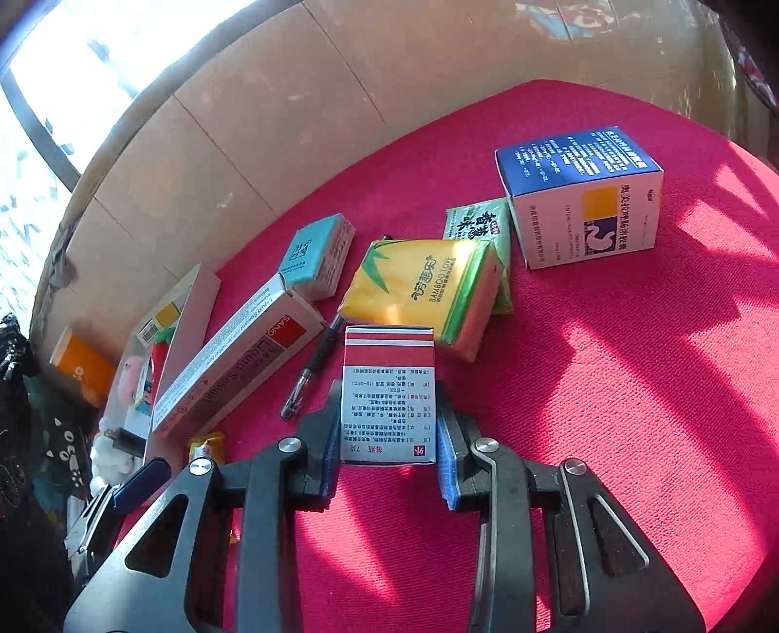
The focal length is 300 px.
How wide is the red-and-white carton at column 387, row 389 where the fingers would close on it? Use cm. Just the number. Answer: 3.2
closer to camera: the red-and-white carton at column 387, row 389 or the yellow tissue pack at column 428, row 292? Answer: red-and-white carton
how far apart the red-and-white carton at column 387, row 389 and the yellow tissue pack at column 428, row 292
Use cm. Just the number. Answer: 5.0
